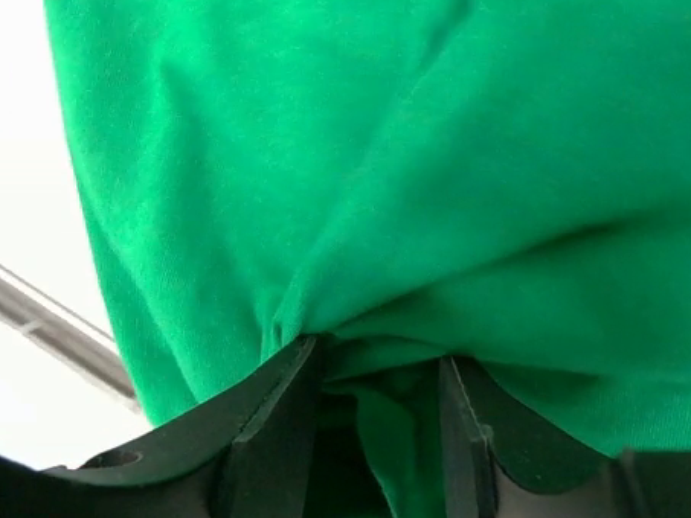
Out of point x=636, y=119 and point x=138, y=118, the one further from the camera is point x=138, y=118.
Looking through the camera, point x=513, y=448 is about 7.8 cm away.
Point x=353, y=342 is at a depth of 13.5 cm.
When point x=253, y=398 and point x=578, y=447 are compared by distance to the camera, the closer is point x=578, y=447.
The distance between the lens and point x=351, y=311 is 12.8 cm.
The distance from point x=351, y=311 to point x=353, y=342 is 1.0 cm.
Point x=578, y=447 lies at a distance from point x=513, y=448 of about 1.0 cm.
